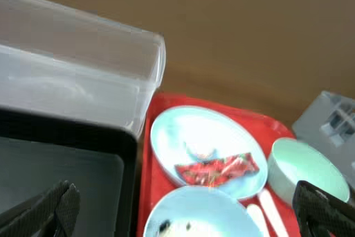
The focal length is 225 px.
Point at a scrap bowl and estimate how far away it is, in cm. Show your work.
Position in the image: (197, 213)
Edge pixels: (151, 211), (246, 211)
Size in the image = 246 − 151 = 95 px
True size ≈ 10.2 cm
Distance from the camera = focal length × true size ÷ size in the image = 225 × 10.2 ÷ 95 = 24.2 cm
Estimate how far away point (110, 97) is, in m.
0.376
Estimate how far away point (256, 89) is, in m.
0.620
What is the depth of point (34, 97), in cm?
32.4
